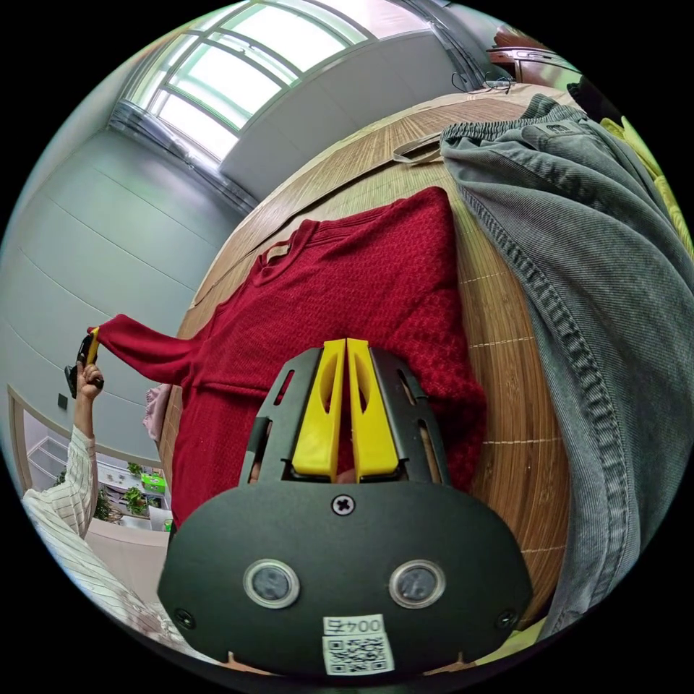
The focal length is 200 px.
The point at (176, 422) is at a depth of 478 millimeters.
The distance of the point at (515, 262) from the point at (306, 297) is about 212 millimeters.
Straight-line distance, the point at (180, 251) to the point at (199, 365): 1928 millimeters.
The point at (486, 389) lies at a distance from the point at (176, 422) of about 756 millimeters.
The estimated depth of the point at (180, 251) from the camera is 1403 millimeters.
